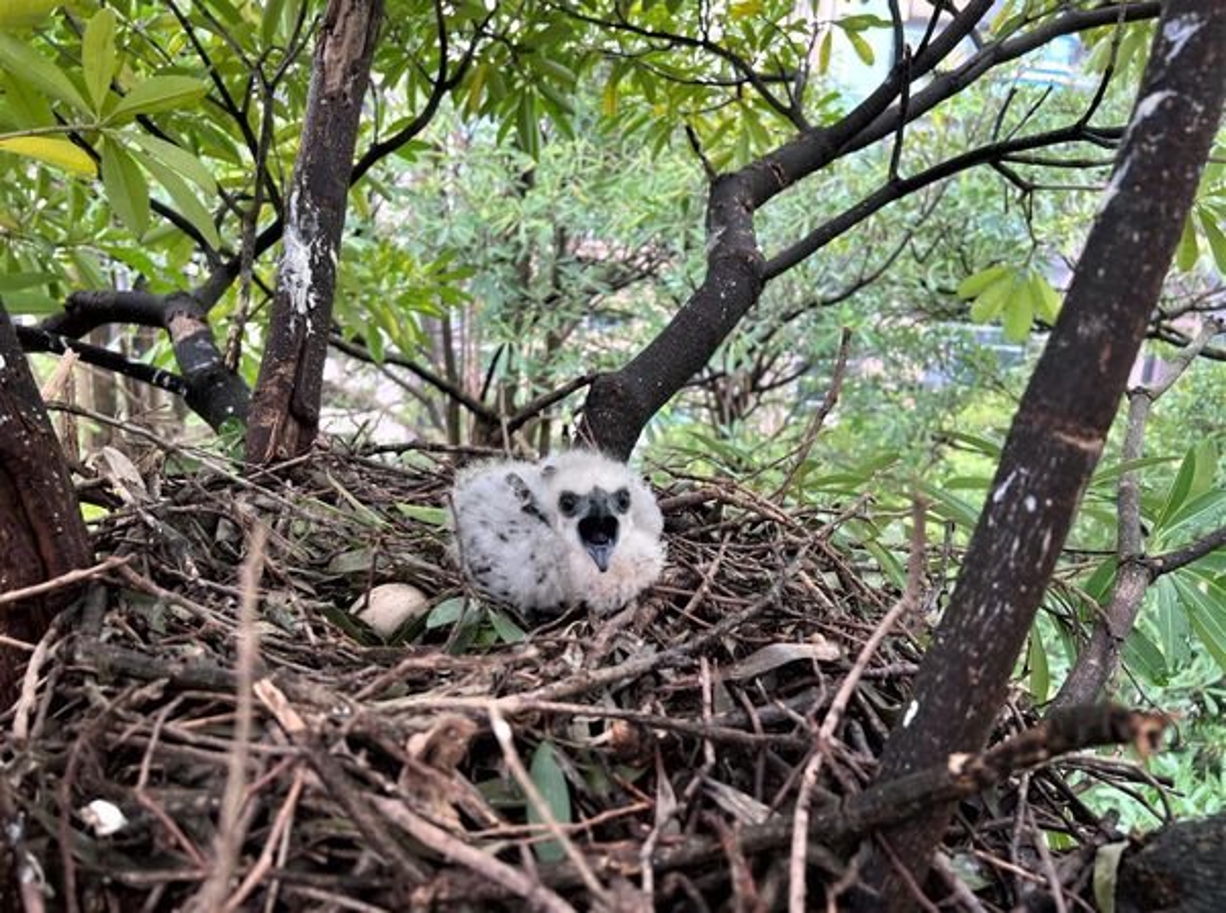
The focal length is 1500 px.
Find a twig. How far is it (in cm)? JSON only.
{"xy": [818, 413], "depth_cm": 102.7}
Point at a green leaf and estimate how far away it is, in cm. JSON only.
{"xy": [550, 795], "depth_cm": 77.8}
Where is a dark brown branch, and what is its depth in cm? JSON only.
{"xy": [918, 184], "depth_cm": 128.3}
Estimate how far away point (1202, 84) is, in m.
0.697
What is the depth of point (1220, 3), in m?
0.694
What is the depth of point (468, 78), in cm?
145.9
